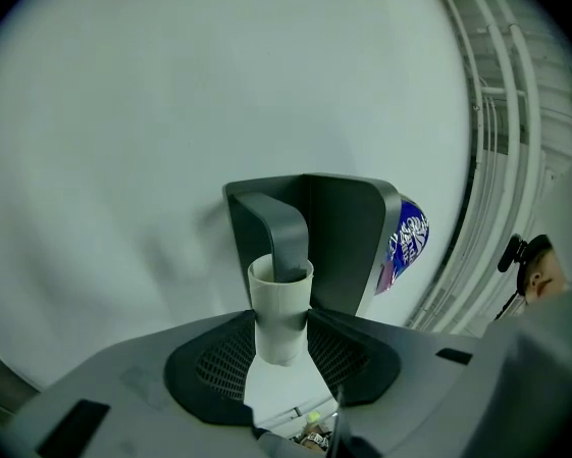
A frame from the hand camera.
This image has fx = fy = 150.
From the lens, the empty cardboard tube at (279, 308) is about 82 mm away.
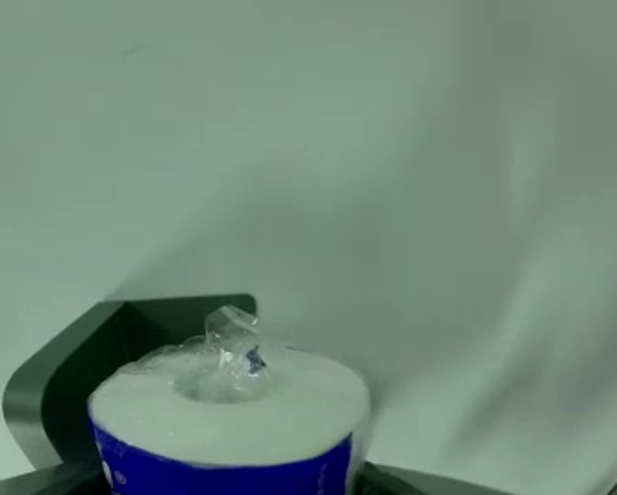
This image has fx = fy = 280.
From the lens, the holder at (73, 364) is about 83 mm away.
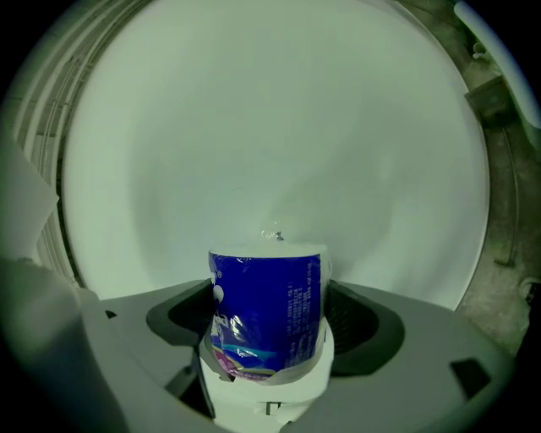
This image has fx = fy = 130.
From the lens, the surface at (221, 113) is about 134 mm away.
